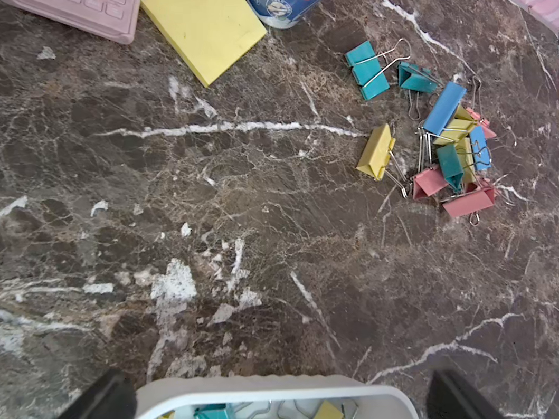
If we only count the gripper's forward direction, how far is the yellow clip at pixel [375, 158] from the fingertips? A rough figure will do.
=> 27 cm
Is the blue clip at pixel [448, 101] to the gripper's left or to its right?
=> right
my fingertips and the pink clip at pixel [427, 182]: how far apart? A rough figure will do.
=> 35 cm
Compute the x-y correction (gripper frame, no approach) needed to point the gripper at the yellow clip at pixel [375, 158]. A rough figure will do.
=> right 9 cm / down 5 cm
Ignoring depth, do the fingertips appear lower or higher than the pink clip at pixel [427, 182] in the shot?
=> lower
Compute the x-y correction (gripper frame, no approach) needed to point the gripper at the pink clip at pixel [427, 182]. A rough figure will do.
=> right 16 cm / down 9 cm
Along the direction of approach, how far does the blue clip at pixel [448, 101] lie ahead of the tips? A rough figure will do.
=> 31 cm
